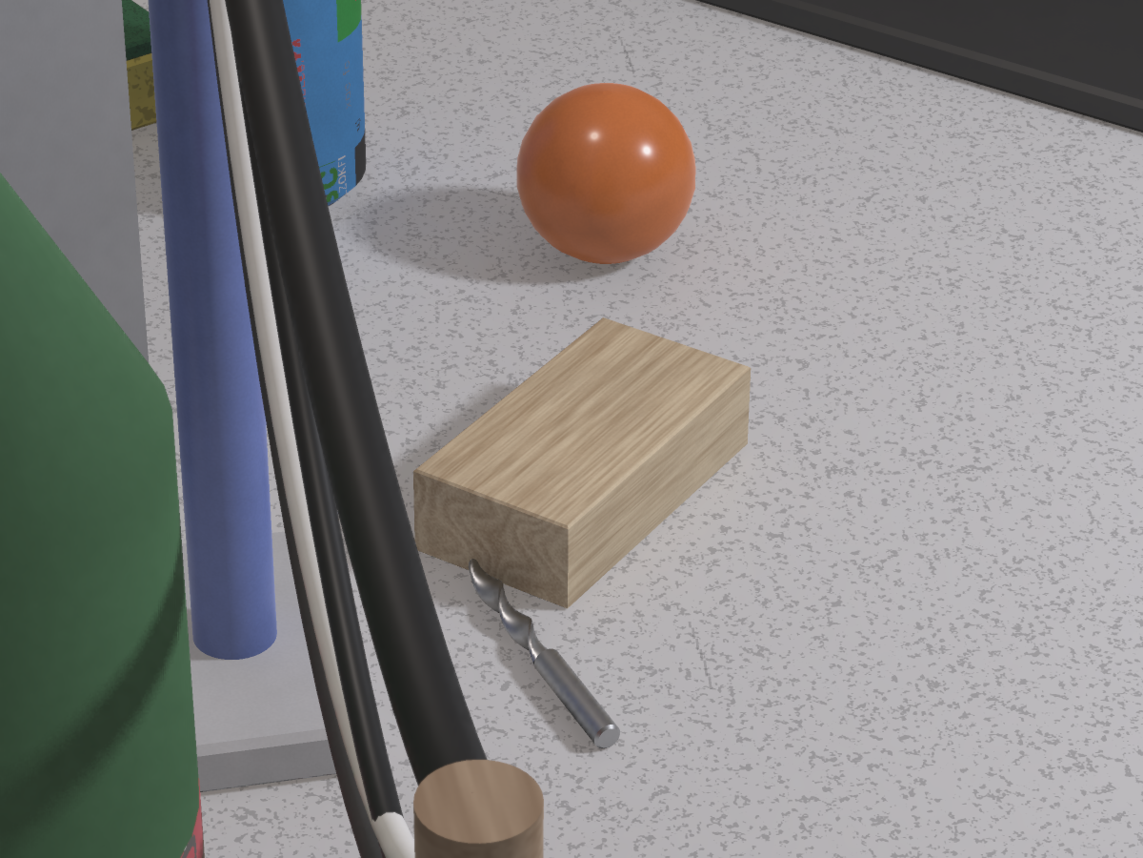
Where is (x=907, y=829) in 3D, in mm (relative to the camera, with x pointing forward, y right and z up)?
(798, 83, -99)

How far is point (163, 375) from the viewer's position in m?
0.97

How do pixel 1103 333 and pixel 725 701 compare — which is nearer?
pixel 725 701

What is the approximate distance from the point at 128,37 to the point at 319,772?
0.36 m

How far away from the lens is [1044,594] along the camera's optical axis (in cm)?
88.1

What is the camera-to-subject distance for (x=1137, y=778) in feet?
2.67

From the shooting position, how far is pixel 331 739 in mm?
604

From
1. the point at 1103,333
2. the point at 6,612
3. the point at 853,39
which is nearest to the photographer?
the point at 6,612

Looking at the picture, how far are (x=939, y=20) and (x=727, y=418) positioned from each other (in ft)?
0.93

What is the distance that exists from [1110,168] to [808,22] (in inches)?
5.40

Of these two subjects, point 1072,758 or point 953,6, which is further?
point 953,6

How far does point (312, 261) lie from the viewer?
1.853 feet

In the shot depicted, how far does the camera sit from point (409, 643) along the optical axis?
0.49 meters

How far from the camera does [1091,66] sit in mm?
1121

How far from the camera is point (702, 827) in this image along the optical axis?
0.80 metres

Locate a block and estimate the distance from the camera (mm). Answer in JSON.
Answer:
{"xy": [582, 460], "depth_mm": 885}

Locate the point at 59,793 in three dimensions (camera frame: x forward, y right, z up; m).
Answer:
(0.515, -0.082, -0.058)

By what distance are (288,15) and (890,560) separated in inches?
10.48
